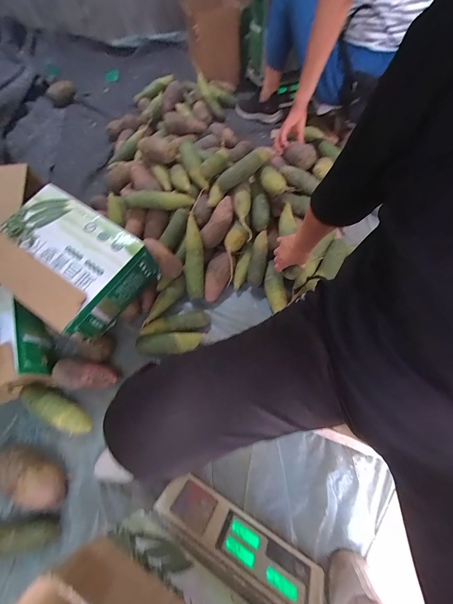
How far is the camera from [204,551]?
0.456m

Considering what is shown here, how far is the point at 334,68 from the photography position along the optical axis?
81.7 cm

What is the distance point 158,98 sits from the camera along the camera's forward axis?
1274 mm

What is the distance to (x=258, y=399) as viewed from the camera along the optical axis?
28.6cm

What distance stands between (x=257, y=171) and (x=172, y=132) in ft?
1.652

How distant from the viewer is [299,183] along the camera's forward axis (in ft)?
2.630

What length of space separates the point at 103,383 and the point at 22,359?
0.634 ft

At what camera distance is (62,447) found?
619mm

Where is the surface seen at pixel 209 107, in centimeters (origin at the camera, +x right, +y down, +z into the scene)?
(-8.1, -93.1, 123.2)

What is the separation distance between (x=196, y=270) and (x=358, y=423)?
1.809ft

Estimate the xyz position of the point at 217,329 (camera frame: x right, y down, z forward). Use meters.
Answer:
(-0.025, 0.080, 0.745)

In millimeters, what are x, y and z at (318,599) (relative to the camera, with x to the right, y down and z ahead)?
(162, 526, 454)

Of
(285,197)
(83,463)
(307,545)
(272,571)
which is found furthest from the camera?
(285,197)

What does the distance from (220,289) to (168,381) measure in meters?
0.519

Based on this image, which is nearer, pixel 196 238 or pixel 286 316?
pixel 286 316

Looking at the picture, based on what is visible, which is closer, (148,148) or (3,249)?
(3,249)

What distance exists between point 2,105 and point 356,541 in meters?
2.397

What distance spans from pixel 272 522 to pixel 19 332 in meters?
0.729

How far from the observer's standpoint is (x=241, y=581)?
1.434 ft

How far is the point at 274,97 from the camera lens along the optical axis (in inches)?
46.92

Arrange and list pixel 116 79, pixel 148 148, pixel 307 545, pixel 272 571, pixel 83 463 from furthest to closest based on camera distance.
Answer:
pixel 116 79 → pixel 148 148 → pixel 83 463 → pixel 307 545 → pixel 272 571

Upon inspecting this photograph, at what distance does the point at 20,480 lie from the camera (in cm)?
52.6

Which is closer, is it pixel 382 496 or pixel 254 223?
pixel 382 496
